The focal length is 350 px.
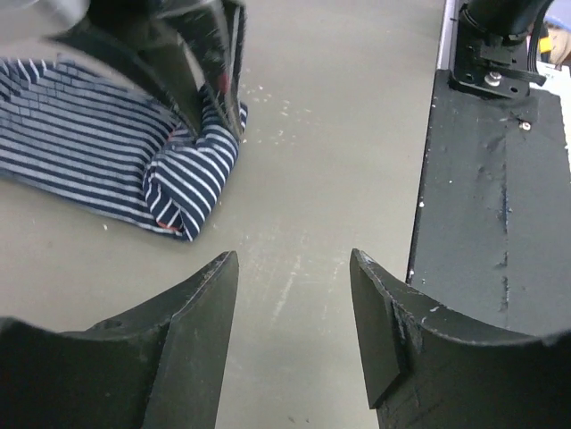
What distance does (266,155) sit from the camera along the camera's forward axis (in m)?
0.257

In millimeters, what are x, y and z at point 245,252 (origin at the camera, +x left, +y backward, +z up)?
(28, -220, -24)

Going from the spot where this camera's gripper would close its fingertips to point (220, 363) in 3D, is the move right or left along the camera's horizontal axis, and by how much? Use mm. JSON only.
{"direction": "left", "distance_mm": 24}

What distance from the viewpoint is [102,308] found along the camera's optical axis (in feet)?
0.642

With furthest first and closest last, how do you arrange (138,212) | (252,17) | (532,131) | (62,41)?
(252,17)
(532,131)
(138,212)
(62,41)

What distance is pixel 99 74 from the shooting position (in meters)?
0.249

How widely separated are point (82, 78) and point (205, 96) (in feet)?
0.313

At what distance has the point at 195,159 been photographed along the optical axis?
20.5 cm

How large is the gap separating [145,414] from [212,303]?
1.65 inches

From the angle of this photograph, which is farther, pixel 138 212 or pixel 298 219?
pixel 298 219

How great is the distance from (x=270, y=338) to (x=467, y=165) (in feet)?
0.644

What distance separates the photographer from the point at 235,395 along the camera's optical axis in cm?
18.3

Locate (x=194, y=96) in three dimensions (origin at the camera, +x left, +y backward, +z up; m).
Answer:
(0.059, -0.214, 0.073)

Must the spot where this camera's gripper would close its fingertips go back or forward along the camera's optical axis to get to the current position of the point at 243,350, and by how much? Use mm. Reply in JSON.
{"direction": "forward", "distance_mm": 44}

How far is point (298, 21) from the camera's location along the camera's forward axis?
1.096ft

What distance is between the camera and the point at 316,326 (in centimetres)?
20.3

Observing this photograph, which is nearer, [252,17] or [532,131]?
[532,131]

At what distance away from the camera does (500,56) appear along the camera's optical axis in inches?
12.43

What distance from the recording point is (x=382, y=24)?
0.345 metres

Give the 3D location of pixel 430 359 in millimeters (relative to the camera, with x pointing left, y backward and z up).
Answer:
(-25, -60, -25)

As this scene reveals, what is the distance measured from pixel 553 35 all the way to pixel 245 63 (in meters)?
0.331

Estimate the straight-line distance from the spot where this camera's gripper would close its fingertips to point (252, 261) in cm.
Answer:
7.4

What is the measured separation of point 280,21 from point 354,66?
0.087m

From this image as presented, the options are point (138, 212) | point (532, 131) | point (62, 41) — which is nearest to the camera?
point (62, 41)

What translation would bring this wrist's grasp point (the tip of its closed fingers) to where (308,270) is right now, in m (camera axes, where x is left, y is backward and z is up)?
(-0.010, -0.070, -0.015)

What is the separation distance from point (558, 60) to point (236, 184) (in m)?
0.349

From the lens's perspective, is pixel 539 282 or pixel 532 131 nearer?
pixel 539 282
